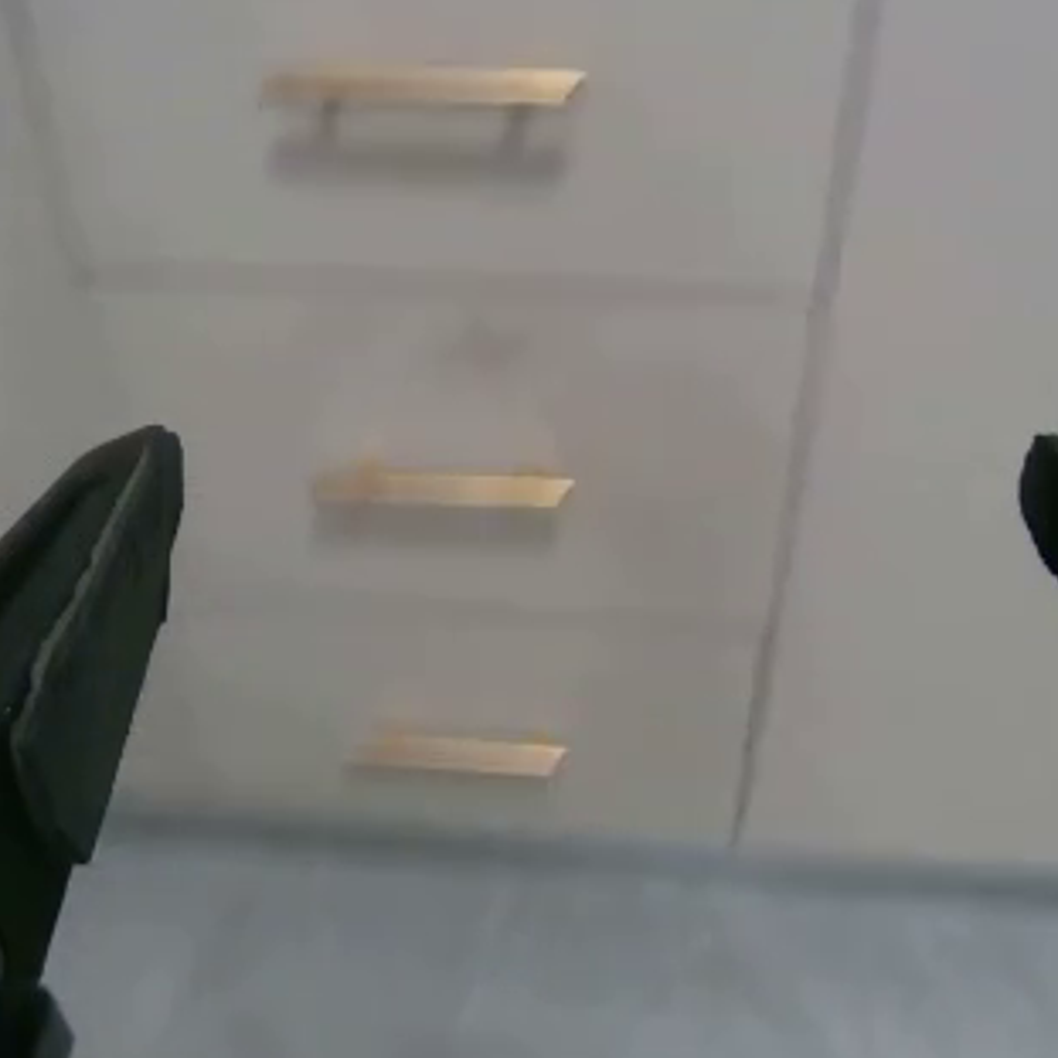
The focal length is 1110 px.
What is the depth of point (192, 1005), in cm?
80.7
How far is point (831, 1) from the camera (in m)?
0.49
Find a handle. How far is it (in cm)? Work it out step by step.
Pixel: (355, 488)
Edge pixels: (314, 483), (569, 491)
Size in pixels = √((569 − 314)² + (491 − 483)²) = 255 px
Physical size ≈ 15.6 cm
Distance from the camera = focal length × physical size / size in pixels = 1110 × 15.6 / 255 = 67.9 cm
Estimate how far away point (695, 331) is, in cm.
59.6
